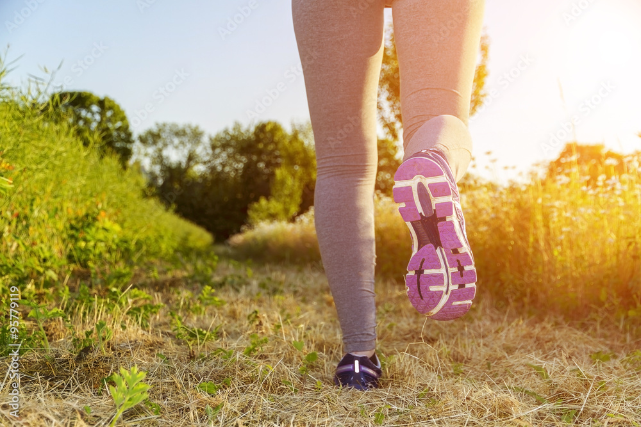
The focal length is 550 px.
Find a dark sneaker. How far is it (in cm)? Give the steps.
Position in the image: (434, 237)
Edge pixels: (422, 151), (449, 319)
Span in pixels = √((449 − 422)² + (319 − 151)²) = 170 px
True span ≈ 26.9 cm
Distance from the camera = focal length × true span / span in pixels = 550 × 26.9 / 170 = 87.0 cm
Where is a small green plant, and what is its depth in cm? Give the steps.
Position in the image: (191, 332)
Edge pixels: (172, 324), (214, 339)
Span in pixels = √((214 − 172)² + (339 − 324)²) = 45 px
True span ≈ 9.5 cm
Distance from the camera = focal length × true span / span in pixels = 550 × 9.5 / 45 = 116.1 cm
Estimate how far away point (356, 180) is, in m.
1.084
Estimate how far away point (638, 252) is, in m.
1.628
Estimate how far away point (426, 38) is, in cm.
97.4
